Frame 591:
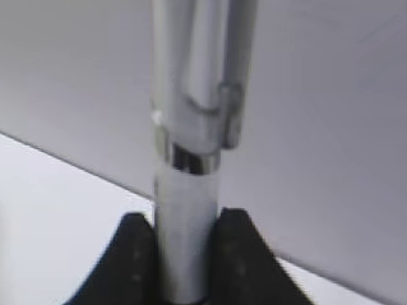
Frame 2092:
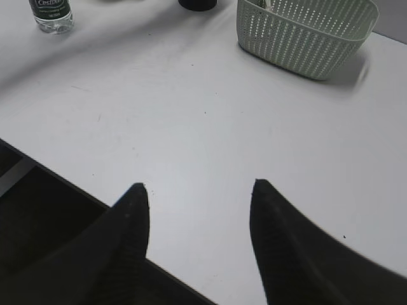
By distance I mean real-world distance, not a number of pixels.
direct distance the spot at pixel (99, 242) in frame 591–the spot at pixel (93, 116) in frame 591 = 0.068 m
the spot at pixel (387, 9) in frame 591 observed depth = 0.211 m
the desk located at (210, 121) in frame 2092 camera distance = 0.434 m
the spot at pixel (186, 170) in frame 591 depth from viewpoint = 0.112 m
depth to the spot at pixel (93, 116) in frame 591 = 0.328 m
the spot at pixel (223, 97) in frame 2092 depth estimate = 0.464 m
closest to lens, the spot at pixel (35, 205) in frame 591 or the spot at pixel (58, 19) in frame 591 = the spot at pixel (58, 19) in frame 591
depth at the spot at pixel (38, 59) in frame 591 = 0.315 m
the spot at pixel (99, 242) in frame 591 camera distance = 0.335 m
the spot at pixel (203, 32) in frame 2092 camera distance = 0.560 m
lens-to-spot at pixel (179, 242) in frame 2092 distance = 0.330 m
